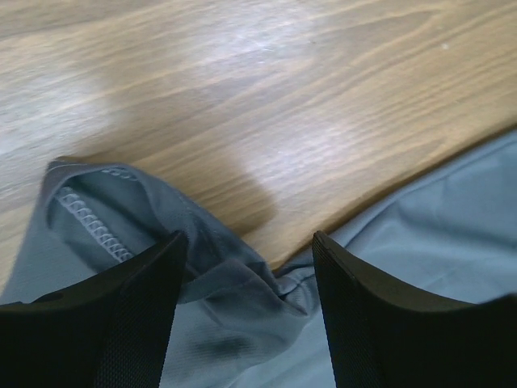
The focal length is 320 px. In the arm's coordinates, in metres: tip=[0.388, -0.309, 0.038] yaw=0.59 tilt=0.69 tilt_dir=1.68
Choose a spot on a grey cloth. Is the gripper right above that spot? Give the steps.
Grey cloth: pixel (248, 329)
Spot straight below the gripper: (236, 225)
Offset right in the image ~ 0.004 m
Offset up in the image ~ -0.062 m
Image right, in the arm's axes = (cos(yaw), sin(yaw)) = (cos(0.59), sin(0.59)) = (0.831, 0.556)
Image up, in the arm's axes = (-sin(yaw), cos(yaw)) = (-0.556, 0.831)
Move = offset right * image right + offset up * image up = 0.004 * (0.831, 0.556) + (-0.062) * (-0.556, 0.831) = (0.038, -0.049) m
Target = tip + move = (0.388, -0.309) + (0.038, -0.049) = (0.426, -0.358) m
Length of the move = sqrt(0.038**2 + (-0.049)**2) = 0.062 m
Lined up (within 0.02 m)? 0.062 >= 0.02, so no
